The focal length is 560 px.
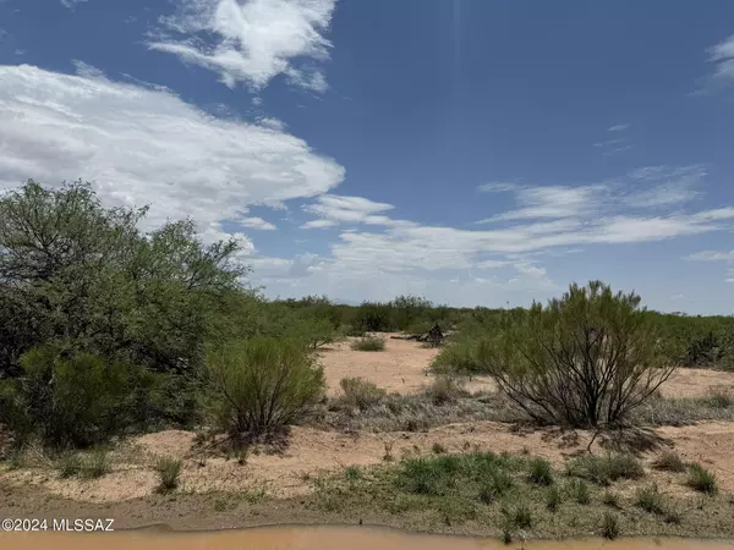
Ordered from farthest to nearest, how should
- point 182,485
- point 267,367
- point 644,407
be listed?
point 644,407 > point 267,367 > point 182,485

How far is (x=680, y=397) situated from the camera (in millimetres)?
14766

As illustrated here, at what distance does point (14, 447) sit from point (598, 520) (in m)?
8.73

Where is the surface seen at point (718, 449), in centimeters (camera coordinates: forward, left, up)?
(973, -609, -302)

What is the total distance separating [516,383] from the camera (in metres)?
11.9

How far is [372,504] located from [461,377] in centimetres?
1125

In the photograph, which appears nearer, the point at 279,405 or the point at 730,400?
the point at 279,405

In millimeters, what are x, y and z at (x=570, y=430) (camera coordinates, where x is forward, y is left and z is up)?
(10828, -3926, -3007)

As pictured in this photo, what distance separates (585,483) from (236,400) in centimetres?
586

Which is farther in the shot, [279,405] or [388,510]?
[279,405]

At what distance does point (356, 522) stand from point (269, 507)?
118 centimetres

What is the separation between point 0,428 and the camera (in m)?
9.65

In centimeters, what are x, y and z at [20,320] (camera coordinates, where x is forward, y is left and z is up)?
(1065, 657, -87)

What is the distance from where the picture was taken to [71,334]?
10516 mm

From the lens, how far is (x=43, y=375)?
9.67 m

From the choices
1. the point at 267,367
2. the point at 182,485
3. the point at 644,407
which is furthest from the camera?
the point at 644,407

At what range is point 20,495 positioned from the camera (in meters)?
7.41

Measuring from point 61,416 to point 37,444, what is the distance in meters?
0.53

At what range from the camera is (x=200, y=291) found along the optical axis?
13.0 meters

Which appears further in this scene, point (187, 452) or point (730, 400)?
point (730, 400)

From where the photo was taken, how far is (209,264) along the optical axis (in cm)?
1367

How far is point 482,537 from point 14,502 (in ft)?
19.4

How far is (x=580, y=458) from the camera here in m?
9.12
